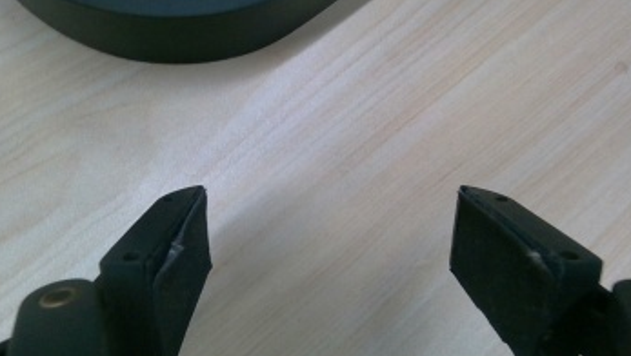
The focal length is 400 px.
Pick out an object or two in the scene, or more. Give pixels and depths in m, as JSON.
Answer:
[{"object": "black tray", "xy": [180, 15], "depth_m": 0.115}]

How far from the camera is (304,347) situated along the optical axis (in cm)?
13.1

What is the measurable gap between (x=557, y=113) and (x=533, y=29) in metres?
0.038

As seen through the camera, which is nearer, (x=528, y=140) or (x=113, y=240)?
(x=113, y=240)

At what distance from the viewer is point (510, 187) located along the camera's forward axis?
15.7 cm

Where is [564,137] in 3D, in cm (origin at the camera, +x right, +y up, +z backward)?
(10.1, 1.7, -16.6)

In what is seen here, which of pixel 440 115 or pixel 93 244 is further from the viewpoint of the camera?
pixel 440 115

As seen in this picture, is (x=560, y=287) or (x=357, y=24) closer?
(x=560, y=287)

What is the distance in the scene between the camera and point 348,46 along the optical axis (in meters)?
0.156

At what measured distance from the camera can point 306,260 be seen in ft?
0.449

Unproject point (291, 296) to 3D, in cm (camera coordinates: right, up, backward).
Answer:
(-0.8, -4.1, -13.4)

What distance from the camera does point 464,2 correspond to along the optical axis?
0.170 metres

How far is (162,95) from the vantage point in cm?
13.8

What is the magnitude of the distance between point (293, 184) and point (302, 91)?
1.40 inches

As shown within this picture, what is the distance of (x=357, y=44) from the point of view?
0.514ft

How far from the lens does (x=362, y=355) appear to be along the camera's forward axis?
0.441ft

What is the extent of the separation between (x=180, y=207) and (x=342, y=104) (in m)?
0.084

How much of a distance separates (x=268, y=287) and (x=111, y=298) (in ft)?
0.240
